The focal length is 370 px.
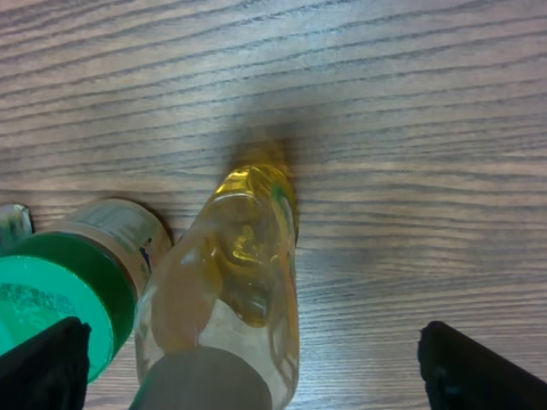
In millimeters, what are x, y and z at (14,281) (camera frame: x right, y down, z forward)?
(-103, 30, 142)

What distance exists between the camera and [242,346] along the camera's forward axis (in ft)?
0.276

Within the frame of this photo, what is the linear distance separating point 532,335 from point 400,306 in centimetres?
8.4

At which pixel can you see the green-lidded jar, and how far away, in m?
(38, 308), 0.146 m

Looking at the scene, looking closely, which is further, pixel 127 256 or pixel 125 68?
pixel 125 68

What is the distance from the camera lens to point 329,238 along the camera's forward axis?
0.721 ft

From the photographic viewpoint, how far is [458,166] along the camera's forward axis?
20.4 cm

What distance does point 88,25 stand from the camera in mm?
191

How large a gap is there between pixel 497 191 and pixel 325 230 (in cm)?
9.7

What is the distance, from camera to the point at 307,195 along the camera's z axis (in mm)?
213

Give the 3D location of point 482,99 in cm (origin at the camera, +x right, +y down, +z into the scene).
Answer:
(10.9, -5.5, 19.4)

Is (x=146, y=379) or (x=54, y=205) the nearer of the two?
(x=146, y=379)

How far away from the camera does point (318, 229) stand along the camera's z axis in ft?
0.718

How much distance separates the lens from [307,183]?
21.1 centimetres

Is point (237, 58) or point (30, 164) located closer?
point (237, 58)

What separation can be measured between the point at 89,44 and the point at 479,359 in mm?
218

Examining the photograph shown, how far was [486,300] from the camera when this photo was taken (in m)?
0.227

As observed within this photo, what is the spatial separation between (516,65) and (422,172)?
6.9 centimetres

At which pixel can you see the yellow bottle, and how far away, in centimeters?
[233, 273], 10.1 centimeters
